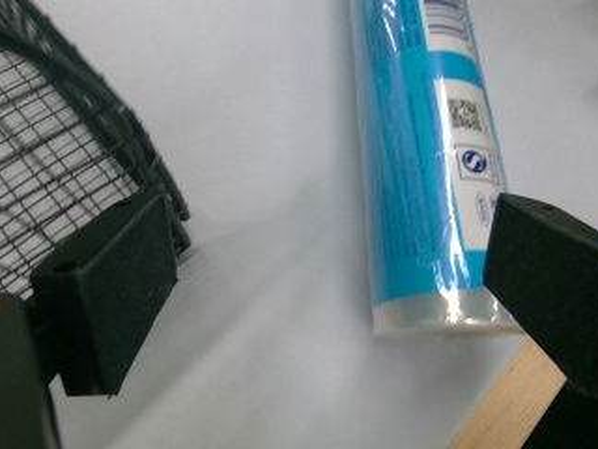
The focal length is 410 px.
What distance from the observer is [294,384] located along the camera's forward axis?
0.18 m

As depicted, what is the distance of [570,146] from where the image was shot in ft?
0.76

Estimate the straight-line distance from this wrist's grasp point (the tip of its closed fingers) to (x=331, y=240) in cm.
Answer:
9.5

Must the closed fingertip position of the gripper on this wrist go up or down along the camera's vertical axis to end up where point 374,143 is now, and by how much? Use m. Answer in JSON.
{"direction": "up", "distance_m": 0.031}

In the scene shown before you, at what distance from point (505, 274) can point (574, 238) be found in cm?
2.2

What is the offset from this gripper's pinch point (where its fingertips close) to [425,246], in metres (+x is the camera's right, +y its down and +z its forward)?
(0.041, 0.013, 0.043)

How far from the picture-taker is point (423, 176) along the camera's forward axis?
0.16 meters

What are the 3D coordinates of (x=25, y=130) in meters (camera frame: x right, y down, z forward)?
(-0.138, -0.047, 0.204)

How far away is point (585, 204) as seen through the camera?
21.9 centimetres

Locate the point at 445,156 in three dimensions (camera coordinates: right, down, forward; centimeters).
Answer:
(5.7, -2.7, 15.7)

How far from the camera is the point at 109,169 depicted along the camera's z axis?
0.20m

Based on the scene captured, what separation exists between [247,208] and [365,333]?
8.3cm

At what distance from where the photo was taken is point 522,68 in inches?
9.80

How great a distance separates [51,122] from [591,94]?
1.023 feet

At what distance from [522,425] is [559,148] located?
15.1 centimetres

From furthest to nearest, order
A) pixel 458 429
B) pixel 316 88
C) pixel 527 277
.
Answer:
pixel 316 88 > pixel 458 429 > pixel 527 277

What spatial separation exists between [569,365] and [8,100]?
25.6 cm

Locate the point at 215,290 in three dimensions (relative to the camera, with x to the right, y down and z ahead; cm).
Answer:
(-3.8, 3.1, 18.8)

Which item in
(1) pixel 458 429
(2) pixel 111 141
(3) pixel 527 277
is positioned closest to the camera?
(3) pixel 527 277

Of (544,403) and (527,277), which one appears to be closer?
(527,277)

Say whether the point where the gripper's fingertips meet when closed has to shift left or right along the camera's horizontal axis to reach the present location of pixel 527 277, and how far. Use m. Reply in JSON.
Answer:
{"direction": "right", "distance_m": 0.044}

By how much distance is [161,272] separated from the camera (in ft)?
0.31

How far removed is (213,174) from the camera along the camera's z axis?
0.678ft

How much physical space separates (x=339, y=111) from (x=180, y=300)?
0.13 metres

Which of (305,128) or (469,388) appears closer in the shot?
(469,388)

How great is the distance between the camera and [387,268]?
0.16 m
